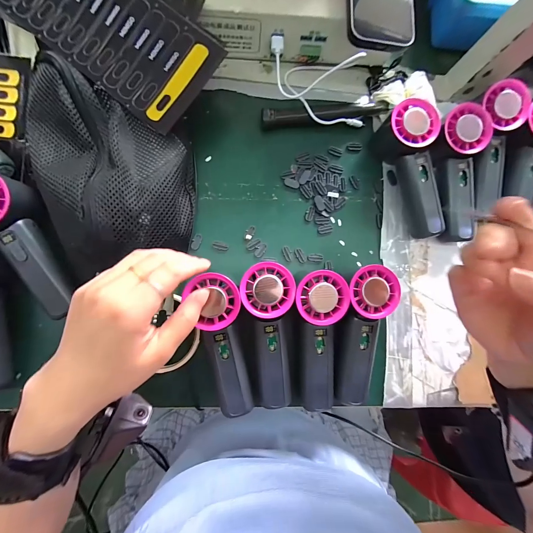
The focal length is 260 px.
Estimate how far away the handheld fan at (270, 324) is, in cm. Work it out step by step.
Edge pixels: (267, 261), (267, 408)
Real size ≈ 16.3 cm
Apparent size = 408 − 261 = 147 px
Depth = focal length × real size / apparent size = 260 × 16.3 / 147 = 28.8 cm
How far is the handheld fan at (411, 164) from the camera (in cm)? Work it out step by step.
Edge pixels: (410, 98), (414, 238)
Real size ≈ 17.1 cm
Apparent size = √((414 − 410)² + (238 − 98)²) = 140 px
Depth = focal length × real size / apparent size = 260 × 17.1 / 140 = 31.8 cm
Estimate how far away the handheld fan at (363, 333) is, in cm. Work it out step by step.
Edge pixels: (381, 265), (346, 405)
Real size ≈ 16.6 cm
Apparent size = √((381 − 346)² + (405 − 265)²) = 144 px
Depth = focal length × real size / apparent size = 260 × 16.6 / 144 = 30.0 cm
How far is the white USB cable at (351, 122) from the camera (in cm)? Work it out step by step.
Edge pixels: (271, 52), (366, 52)
Real size ≈ 11.8 cm
Apparent size = 366 − 271 = 95 px
Depth = focal length × real size / apparent size = 260 × 11.8 / 95 = 32.3 cm
